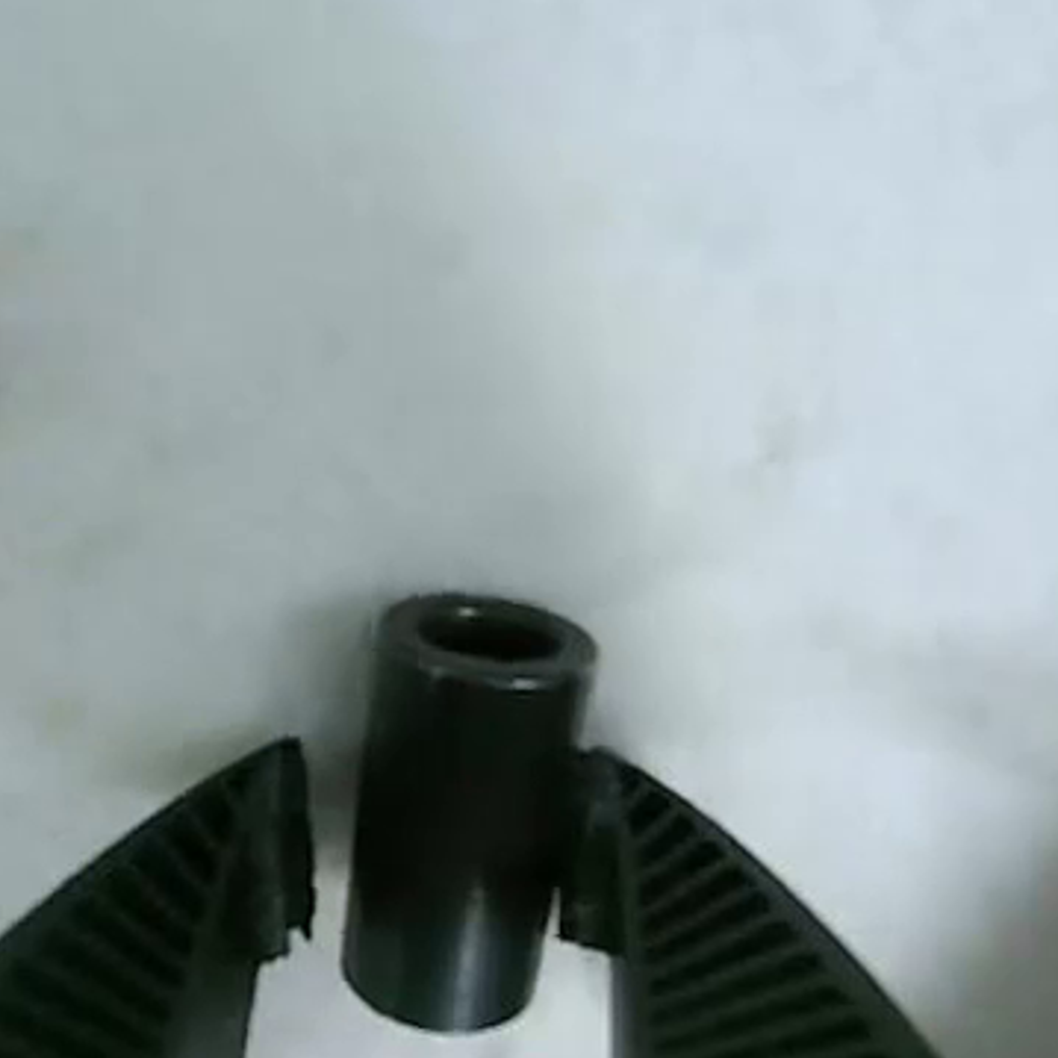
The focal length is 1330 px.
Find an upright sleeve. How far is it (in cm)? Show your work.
Pixel: (470, 859)
Endpoints: (447, 1033), (488, 596)
Size in the image = √((488 - 447)² + (1033 - 596)²) = 439 px
Actual size ≈ 4.3 cm
Distance from the camera = focal length · actual size / size in the image = 1330 · 4.3 / 439 = 13.0 cm
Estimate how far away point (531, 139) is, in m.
0.12
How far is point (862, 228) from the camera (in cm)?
12.2
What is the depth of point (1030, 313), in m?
0.12
